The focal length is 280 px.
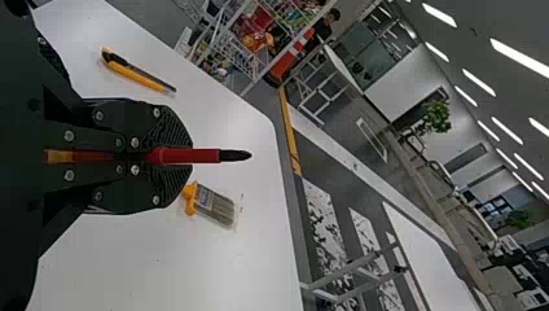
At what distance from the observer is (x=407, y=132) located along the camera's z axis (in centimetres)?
716.1

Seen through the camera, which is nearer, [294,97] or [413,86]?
[294,97]

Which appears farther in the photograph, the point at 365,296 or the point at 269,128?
the point at 365,296

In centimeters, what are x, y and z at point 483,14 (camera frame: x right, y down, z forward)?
(317.4, -216.2, 432.3)

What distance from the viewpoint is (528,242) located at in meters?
7.444

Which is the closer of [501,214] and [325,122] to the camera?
[325,122]

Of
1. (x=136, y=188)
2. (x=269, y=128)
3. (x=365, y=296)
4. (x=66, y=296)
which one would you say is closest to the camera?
(x=136, y=188)

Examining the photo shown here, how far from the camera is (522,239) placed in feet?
24.721

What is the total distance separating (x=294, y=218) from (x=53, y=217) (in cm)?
203.1

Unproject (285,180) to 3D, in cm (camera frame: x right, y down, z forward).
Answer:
(5.5, 22.1, 234.4)

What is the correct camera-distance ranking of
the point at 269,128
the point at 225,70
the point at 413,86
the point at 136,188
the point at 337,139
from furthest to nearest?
the point at 413,86 > the point at 337,139 > the point at 225,70 > the point at 269,128 > the point at 136,188

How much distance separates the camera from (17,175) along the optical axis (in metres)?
0.090

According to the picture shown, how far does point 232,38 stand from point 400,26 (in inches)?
254.55

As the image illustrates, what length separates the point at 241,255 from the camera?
0.482m

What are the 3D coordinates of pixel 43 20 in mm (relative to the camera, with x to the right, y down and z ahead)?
(-412, -235, 489)

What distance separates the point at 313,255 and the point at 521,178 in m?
7.971

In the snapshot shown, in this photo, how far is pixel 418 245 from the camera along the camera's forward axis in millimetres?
1277

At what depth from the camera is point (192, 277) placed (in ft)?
1.283

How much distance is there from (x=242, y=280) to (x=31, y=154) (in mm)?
413

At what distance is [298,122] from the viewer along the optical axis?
11.329 ft

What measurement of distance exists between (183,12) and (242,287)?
3.328 metres

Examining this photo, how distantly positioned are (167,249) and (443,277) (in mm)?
1291

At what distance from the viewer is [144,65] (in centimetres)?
62.0
